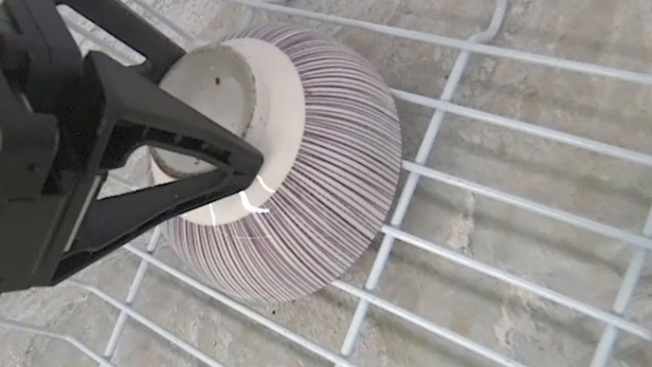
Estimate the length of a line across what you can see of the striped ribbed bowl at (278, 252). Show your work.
Actual span ≈ 9.6 cm
Opposite edges: (248, 298), (344, 46)
Apparent span = sqrt((344 - 248)^2 + (298 - 46)^2) = 270 px
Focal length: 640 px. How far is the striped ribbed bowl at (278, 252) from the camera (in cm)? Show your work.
Distance = focal length * actual span / apparent span = 640 * 9.6 / 270 = 22.8 cm
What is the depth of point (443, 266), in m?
0.259
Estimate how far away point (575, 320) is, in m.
0.232
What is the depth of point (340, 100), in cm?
23.1
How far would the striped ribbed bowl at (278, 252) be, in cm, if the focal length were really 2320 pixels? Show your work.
Distance = focal length * actual span / apparent span = 2320 * 9.6 / 270 = 82.5 cm
